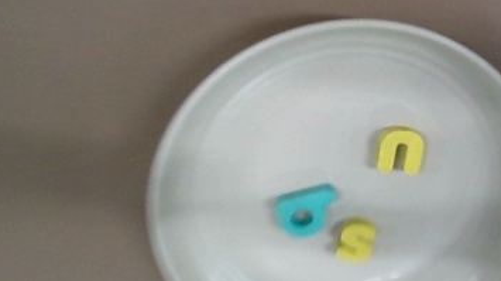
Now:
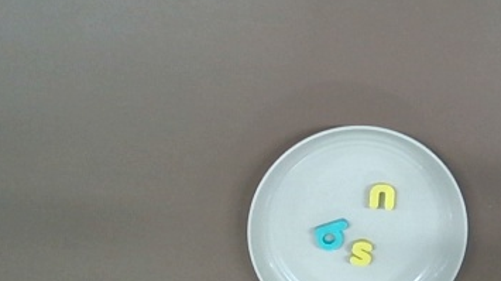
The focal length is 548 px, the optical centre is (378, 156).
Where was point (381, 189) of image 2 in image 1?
[401, 140]
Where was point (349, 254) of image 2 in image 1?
[335, 243]
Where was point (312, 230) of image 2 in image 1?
[273, 203]
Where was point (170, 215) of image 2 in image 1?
[2, 167]
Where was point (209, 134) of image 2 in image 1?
[69, 16]
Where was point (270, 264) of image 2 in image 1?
[196, 259]
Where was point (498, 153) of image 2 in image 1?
out of view
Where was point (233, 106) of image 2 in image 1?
out of view
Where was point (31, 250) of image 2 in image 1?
out of view
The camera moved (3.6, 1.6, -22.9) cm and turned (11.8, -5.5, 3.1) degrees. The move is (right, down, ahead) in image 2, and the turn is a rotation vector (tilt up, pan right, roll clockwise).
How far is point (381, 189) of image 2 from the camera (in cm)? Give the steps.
Match in image 1: (401, 140)
Lens distortion: small
With the camera's turn undone = (401, 140) rotated by (-11.8, 5.5, -3.1) degrees = (457, 252)
Disparity in x = 457 - 381 = 76 px
Pixels from centre = 457 - 378 = 79 px
Depth = (focal length * move right - pixels from centre * move ahead) / disparity = (548 * 3.6 - 79 * (-22.9)) / 76 = (1972.8 - (-1809.1)) / 76 = 3781.9 / 76 = 49.8 cm
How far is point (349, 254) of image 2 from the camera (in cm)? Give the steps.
Match in image 1: (335, 243)
Lens distortion: small
With the camera's turn undone = (335, 243) rotated by (-11.8, 5.5, -3.1) degrees = (395, 365)
Disparity in y = 365 - 254 = 111 px
Pixels from centre = 365 - 156 = 209 px
Depth = (focal length * move down - pixels from centre * move ahead) / disparity = (548 * 1.6 - 209 * (-22.9)) / 111 = (876.8 - (-4786.1)) / 111 = 5662.9 / 111 = 51.0 cm
